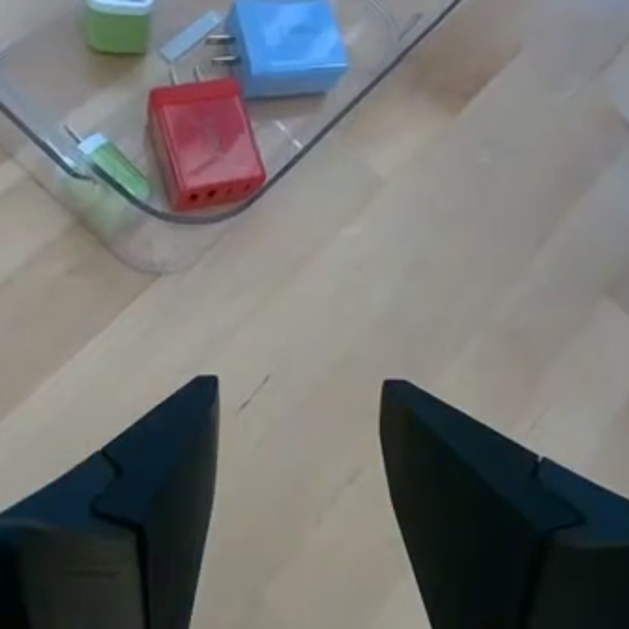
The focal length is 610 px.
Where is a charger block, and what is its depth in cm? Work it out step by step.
Location: (292, 55)
Edges: (232, 50), (342, 42)
Size in the image = sqrt((342 - 232)^2 + (50 - 42)^2) = 110 px
Actual size: about 6.0 cm
Distance from the camera = focal length * actual size / size in the image = 610 * 6.0 / 110 = 33.3 cm
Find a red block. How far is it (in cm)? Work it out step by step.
Location: (201, 126)
Edges: (188, 83), (221, 202)
Size in the image = sqrt((221 - 188)^2 + (202 - 83)^2) = 123 px
Actual size: about 6.2 cm
Distance from the camera = focal length * actual size / size in the image = 610 * 6.2 / 123 = 30.7 cm
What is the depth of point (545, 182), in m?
0.378
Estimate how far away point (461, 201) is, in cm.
36.0
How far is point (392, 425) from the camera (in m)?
0.099
